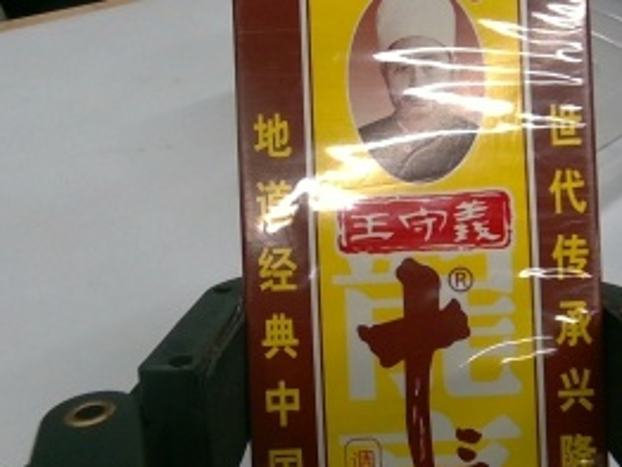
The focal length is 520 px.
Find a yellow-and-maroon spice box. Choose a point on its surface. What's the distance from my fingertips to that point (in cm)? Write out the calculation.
Where the fingertips would meet: at (412, 319), depth ~ 11.4 cm
Yellow-and-maroon spice box: at (419, 136), depth ~ 8.1 cm
Ahead = object depth - fingertip depth = 8.1 - 11.4 = -3.3 cm
Right of the fingertips ~ -0.2 cm
Down from the fingertips ~ -3.1 cm
Distance = sqrt(ahead**2 + right**2 + down**2) = sqrt((-3.3)**2 + (-0.2)**2 + (-3.1)**2) = 4.5 cm
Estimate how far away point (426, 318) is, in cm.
8.1
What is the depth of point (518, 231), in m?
0.08
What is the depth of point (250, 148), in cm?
8.1
